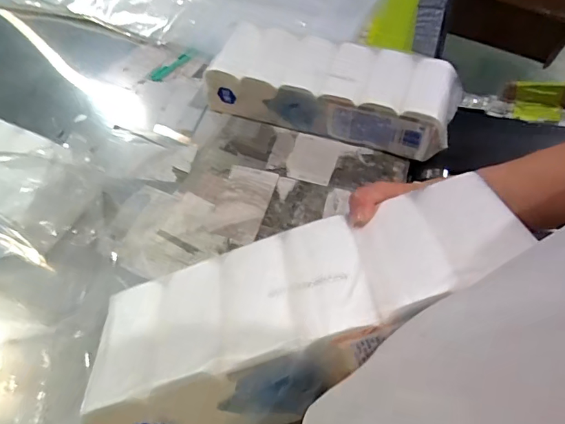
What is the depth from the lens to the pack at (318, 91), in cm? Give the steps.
Edges: (215, 56), (454, 115)
Actual size across the view: about 39.3 cm
Apparent size = sqrt((454 - 215)^2 + (115 - 56)^2) = 246 px
Focal length: about 460 px
Distance = focal length * actual size / apparent size = 460 * 39.3 / 246 = 73.5 cm
